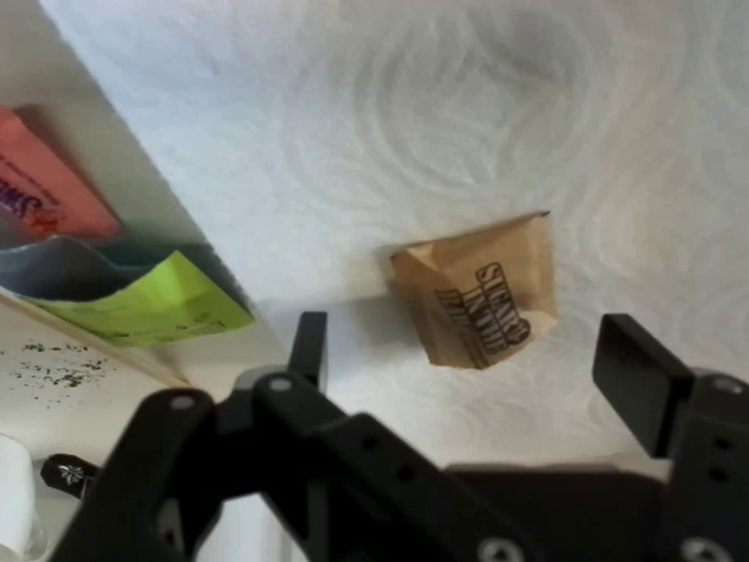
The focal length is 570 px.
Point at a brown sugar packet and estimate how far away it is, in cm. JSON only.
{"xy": [482, 292], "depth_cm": 16.3}
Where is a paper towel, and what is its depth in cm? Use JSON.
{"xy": [459, 117], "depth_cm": 13.7}
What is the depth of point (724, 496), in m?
0.079
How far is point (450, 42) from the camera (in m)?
0.125
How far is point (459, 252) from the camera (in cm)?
15.7
